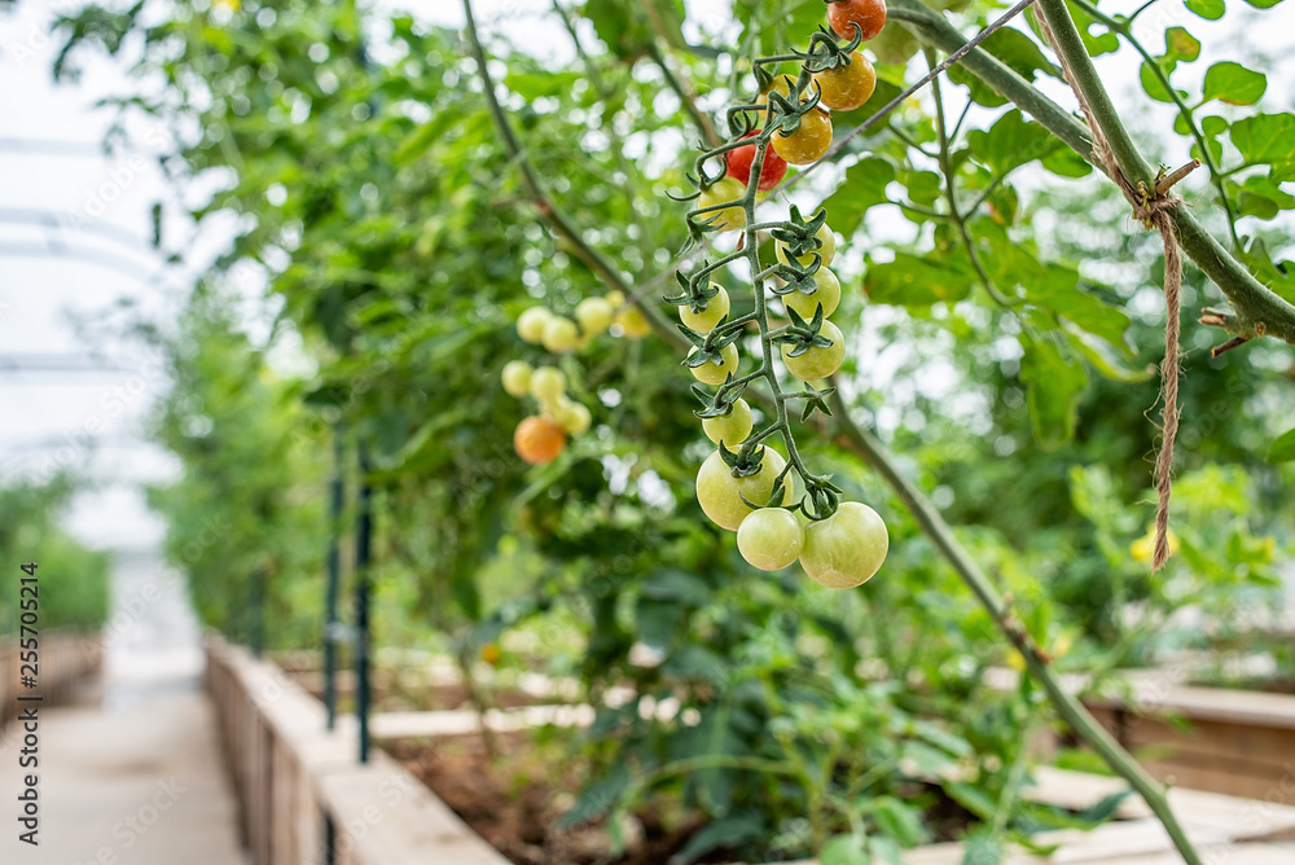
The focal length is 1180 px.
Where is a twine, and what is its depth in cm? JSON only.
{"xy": [1159, 220], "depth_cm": 40.9}
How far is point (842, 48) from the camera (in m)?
0.378
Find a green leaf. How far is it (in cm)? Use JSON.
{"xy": [1052, 390], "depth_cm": 67.1}
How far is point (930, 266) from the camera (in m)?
0.624
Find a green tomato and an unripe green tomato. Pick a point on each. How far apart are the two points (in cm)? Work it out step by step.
Green tomato: pixel (733, 488), depth ≈ 36.6 cm
Unripe green tomato: pixel (844, 547), depth ≈ 35.6 cm
Offset across the image ≈ 3.7 cm
Depth offset = 36.6 − 35.6 = 1.0 cm
Straight-line distance = √(offset across the image² + depth offset²) = √(3.7² + 1.0²) = 3.8 cm
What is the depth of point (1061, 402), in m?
0.675
